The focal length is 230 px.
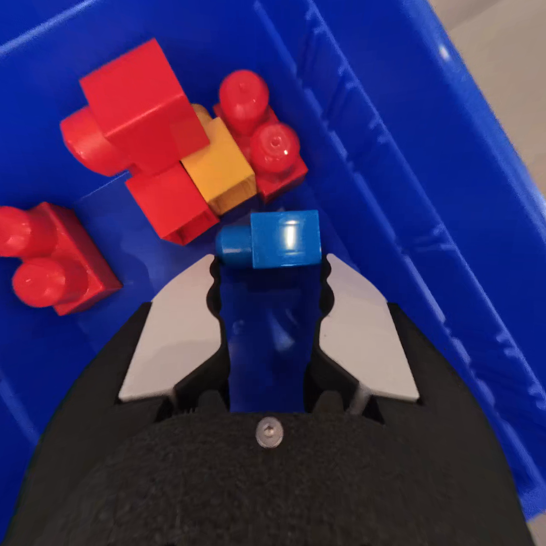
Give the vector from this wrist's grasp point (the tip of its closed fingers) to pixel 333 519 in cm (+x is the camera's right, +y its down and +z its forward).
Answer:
(1.1, 5.1, -10.5)

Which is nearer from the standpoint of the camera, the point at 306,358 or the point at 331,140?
the point at 331,140

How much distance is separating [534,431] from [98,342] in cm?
23.6

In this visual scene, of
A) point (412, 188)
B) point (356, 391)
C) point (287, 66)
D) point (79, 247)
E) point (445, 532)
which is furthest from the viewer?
point (79, 247)

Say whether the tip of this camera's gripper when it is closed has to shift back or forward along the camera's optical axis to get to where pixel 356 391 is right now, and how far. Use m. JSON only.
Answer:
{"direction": "back", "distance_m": 0.080}

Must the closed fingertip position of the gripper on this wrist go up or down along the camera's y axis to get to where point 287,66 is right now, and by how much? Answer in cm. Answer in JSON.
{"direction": "up", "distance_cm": 9.0}

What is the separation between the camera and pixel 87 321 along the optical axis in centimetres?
15.6

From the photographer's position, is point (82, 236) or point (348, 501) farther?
point (82, 236)

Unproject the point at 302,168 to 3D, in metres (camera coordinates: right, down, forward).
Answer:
(0.018, -0.063, 0.138)

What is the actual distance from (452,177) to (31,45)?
154mm

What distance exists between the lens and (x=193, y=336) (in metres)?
0.076

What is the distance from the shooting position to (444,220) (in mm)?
82

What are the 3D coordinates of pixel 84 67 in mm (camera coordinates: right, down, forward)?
(-79, -86, 97)

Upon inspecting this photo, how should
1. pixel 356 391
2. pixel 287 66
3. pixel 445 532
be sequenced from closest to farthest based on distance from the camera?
pixel 445 532 < pixel 356 391 < pixel 287 66

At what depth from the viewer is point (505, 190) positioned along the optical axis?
0.202 feet

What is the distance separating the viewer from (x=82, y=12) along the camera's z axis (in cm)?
8.3

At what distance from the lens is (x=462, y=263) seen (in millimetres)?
85

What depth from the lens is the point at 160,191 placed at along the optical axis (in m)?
0.126

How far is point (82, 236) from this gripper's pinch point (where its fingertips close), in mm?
124

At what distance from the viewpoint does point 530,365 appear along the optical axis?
8.2cm

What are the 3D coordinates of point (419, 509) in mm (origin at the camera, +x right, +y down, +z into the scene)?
(25, 40, 39)

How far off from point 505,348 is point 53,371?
0.216 meters

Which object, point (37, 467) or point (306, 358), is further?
point (306, 358)

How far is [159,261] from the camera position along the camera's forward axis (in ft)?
0.517

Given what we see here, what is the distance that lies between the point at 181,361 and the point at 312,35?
12.7cm

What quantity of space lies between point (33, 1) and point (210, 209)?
0.090 meters

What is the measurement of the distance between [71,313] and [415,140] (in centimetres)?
20.1
